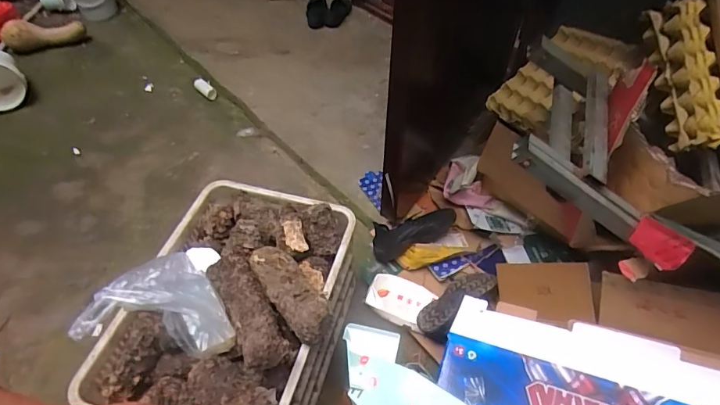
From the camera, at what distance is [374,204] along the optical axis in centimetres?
144.7

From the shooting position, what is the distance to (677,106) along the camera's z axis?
2.788 feet

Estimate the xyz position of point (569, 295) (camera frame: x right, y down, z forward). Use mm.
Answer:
(439, 194, 926)

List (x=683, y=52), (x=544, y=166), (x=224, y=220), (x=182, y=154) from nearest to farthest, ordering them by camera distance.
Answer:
(x=544, y=166) → (x=683, y=52) → (x=224, y=220) → (x=182, y=154)

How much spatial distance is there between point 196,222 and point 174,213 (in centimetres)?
36.7

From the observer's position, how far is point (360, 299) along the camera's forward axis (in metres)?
1.269

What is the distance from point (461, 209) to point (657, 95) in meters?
0.552

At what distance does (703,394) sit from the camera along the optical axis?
0.743 m

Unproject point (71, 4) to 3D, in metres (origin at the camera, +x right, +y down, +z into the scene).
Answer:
(-1.386, -0.953, 2.139)

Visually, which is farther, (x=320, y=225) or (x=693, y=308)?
(x=320, y=225)

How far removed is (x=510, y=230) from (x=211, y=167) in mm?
1038

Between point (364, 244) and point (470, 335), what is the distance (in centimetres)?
54.2

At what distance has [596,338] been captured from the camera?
2.810 feet

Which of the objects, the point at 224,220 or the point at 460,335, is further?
the point at 224,220

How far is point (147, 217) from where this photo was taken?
1.427 meters

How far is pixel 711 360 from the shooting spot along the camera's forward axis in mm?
759

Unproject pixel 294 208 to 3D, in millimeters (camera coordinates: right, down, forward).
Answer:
(-167, 15, 1129)

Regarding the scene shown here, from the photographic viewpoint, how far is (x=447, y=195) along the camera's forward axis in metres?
1.322

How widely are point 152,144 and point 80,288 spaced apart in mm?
636

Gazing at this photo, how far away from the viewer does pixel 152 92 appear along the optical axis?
1.903 metres

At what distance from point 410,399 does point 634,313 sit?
17.57 inches

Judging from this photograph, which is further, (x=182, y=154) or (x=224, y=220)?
(x=182, y=154)

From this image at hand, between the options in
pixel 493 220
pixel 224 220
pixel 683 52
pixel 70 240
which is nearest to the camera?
pixel 683 52
